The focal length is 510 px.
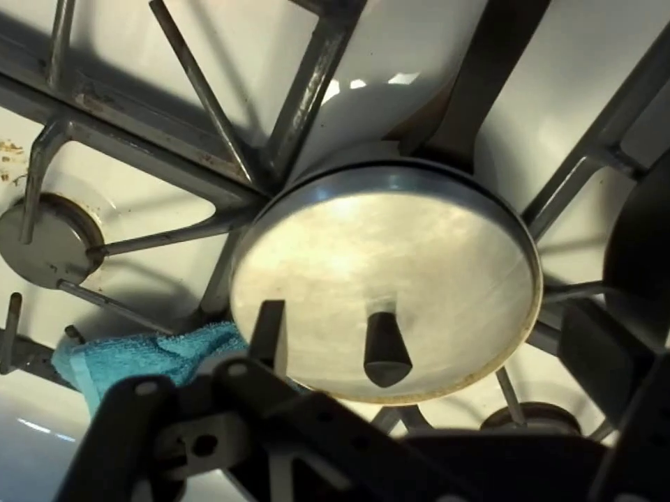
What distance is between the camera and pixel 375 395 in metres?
0.30

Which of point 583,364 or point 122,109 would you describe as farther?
point 122,109

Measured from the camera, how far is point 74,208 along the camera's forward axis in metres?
0.35

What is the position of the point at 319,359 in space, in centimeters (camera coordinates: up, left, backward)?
(-5.8, 0.8, -27.3)

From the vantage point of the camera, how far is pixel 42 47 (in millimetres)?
299

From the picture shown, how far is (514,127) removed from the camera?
0.29 metres

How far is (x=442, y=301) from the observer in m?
0.24

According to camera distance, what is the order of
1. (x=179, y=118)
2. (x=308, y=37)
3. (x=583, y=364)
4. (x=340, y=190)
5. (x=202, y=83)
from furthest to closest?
(x=179, y=118)
(x=308, y=37)
(x=202, y=83)
(x=340, y=190)
(x=583, y=364)

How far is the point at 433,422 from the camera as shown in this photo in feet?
1.39

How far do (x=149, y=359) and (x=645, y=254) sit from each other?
0.974 ft

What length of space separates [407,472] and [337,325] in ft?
0.59

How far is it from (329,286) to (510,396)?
187mm

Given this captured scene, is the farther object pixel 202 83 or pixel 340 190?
pixel 202 83

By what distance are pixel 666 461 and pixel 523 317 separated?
0.603ft

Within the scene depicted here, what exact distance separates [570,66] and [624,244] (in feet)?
0.32

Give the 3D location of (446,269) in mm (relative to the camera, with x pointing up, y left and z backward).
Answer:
(-8, -50, -232)

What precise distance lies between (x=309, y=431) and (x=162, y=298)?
0.34m

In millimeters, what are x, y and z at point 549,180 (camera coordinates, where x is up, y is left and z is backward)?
(41, -126, -302)

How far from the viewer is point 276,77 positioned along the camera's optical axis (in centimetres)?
30.1

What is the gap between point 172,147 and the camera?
30.1cm

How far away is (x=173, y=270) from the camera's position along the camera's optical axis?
384 millimetres

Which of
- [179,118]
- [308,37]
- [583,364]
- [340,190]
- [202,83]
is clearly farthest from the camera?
[179,118]

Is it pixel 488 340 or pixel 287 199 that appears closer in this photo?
pixel 287 199
